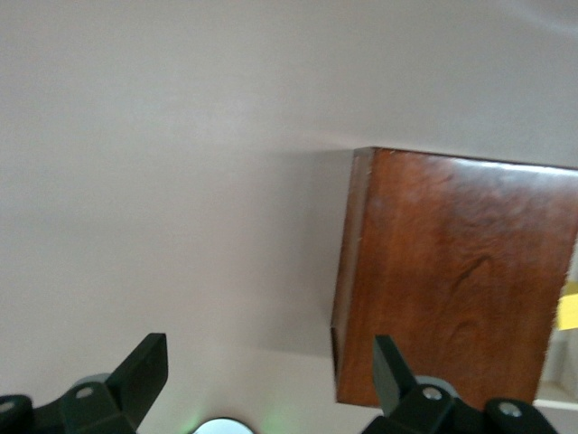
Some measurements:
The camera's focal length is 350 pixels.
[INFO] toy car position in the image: not in the image
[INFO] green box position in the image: not in view
[INFO] box visible: yep
